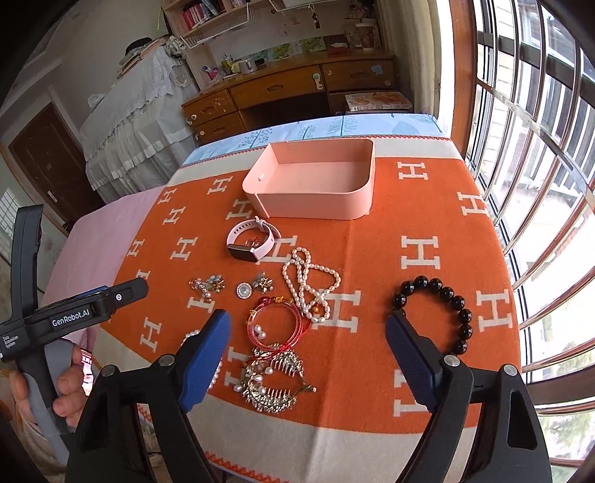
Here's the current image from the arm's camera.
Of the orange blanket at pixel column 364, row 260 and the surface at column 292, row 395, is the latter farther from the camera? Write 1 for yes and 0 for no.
0

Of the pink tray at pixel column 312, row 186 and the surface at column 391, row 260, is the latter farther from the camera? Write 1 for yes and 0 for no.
0

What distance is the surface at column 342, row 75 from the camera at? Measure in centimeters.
Maybe 79.9cm.

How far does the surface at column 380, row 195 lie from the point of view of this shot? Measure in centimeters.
It's roughly 29.3cm from the lens.

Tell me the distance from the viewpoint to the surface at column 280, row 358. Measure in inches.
The depth is 8.2in.

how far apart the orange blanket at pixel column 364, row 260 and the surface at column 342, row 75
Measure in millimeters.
About 1010mm apart.

